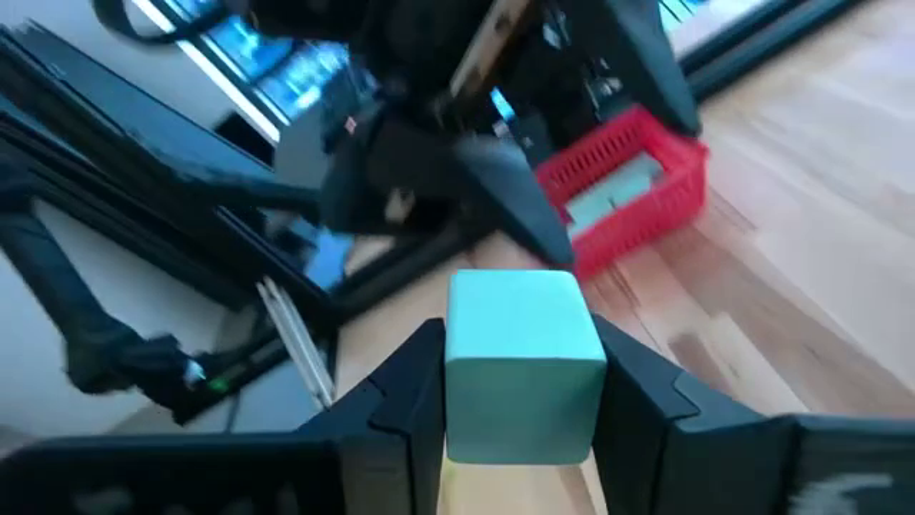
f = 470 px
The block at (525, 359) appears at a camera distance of 8.1 cm.
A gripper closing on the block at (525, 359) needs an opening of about 2.8 cm.
